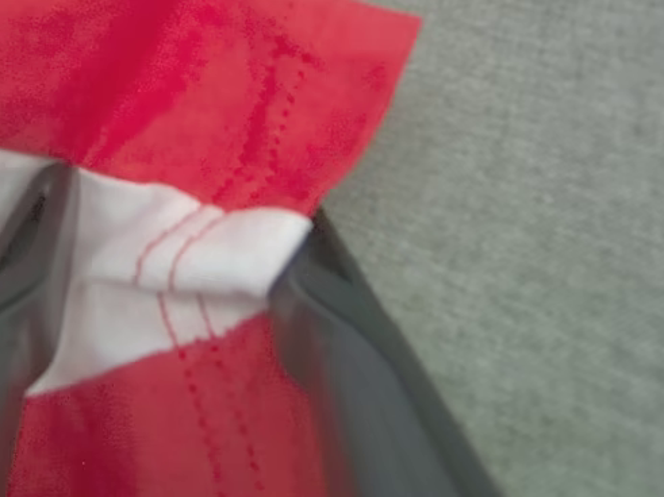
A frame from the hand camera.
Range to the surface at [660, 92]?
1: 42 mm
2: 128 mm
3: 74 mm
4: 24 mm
2: 128 mm
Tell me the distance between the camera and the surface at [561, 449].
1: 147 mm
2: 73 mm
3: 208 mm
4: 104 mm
4: 104 mm
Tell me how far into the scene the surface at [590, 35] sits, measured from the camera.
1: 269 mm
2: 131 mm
2: 131 mm
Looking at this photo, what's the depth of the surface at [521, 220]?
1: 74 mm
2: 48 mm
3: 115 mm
3: 115 mm
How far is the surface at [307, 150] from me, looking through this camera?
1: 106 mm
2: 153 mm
1: 106 mm
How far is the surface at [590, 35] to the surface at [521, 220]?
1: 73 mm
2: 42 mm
2: 42 mm
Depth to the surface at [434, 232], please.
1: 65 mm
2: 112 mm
2: 112 mm
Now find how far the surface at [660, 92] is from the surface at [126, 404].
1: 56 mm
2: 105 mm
2: 105 mm
